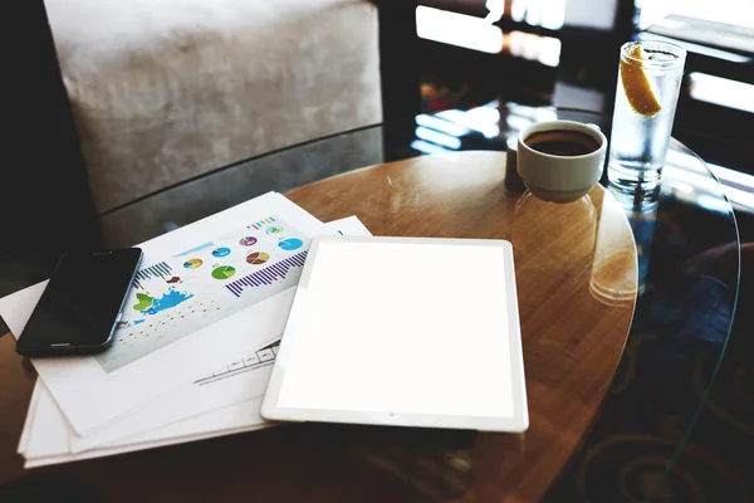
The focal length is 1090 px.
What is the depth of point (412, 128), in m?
1.243
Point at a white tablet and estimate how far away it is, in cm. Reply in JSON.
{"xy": [402, 337], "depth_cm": 85.7}
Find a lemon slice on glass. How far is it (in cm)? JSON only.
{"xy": [639, 86], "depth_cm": 101.2}
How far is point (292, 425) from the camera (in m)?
0.809
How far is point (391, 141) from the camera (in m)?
1.225
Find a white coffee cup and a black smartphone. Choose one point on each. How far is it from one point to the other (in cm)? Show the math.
White coffee cup: pixel (561, 166), depth ≈ 96.0 cm
Black smartphone: pixel (81, 303), depth ≈ 90.0 cm
Difference in the image plane ≈ 42.2 cm
Depth difference = 96.0 − 90.0 = 6.0 cm
Straight-line distance = √(difference in the image plane² + depth difference²) = √(42.2² + 6.0²) = 42.6 cm
